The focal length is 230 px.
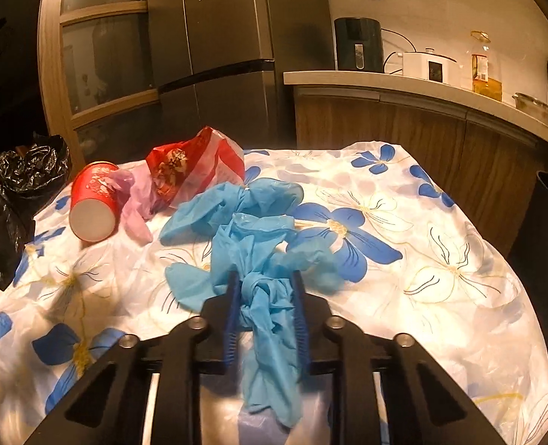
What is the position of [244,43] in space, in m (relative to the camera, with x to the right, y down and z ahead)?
(-0.091, -0.598, 0.601)

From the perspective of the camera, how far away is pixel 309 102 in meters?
0.746

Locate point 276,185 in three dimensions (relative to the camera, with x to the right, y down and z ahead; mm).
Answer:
(2, -25, 158)

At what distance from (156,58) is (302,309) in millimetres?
1295

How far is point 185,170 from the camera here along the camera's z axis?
0.659 feet

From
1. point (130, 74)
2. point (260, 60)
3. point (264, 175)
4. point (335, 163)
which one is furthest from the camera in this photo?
point (130, 74)

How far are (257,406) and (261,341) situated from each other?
1.24 inches

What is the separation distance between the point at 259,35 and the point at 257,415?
33.22 inches

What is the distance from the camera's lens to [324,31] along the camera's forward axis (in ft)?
2.826

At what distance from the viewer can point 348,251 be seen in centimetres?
15.9

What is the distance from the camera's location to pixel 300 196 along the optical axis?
0.162m

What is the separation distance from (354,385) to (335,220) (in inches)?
6.07

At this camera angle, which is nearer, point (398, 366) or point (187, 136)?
point (398, 366)

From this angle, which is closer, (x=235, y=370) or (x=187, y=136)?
(x=235, y=370)

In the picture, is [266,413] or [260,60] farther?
[260,60]

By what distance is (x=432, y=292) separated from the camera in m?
0.124

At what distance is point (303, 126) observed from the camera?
0.813m

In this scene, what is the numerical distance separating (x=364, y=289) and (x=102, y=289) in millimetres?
185

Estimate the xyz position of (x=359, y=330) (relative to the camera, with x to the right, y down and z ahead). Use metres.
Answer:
(0.031, 0.039, 0.073)

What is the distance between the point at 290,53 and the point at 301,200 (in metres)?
0.832

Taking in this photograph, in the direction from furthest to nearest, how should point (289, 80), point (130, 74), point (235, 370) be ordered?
point (130, 74) → point (289, 80) → point (235, 370)

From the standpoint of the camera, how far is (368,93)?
615 mm

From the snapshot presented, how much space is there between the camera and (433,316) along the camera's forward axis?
10.8 cm
